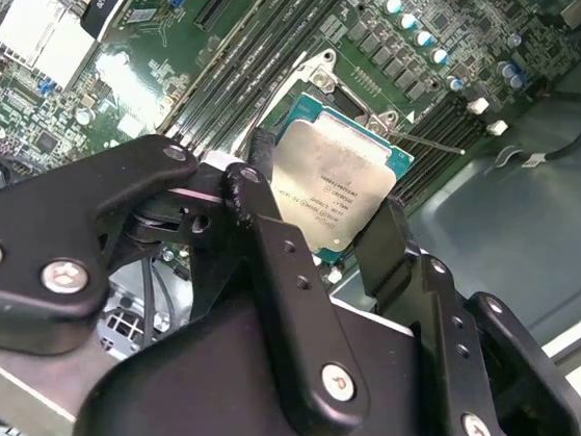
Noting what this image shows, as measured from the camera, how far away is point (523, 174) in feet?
0.78

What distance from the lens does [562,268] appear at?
0.588ft

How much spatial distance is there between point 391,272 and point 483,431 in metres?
0.06

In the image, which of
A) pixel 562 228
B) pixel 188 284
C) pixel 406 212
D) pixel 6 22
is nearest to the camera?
pixel 562 228

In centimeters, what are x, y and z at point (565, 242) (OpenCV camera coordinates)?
(12.7, 1.1, 18.6)

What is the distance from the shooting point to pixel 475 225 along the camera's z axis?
9.68 inches

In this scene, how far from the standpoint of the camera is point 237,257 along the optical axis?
9.1 centimetres

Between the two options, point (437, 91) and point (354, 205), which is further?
point (437, 91)

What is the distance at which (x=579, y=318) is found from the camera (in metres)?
0.15

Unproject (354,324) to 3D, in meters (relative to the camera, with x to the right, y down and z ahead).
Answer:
(0.014, 0.022, 0.087)

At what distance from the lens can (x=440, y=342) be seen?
8.5 centimetres

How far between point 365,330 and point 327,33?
204mm

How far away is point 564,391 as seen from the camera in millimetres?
92

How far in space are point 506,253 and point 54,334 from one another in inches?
8.36

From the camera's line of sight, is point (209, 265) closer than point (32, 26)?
Yes

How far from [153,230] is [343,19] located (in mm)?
193

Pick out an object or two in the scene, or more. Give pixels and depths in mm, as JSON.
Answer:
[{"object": "cpu", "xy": [333, 180], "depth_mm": 140}]

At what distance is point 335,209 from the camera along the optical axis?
0.479 ft
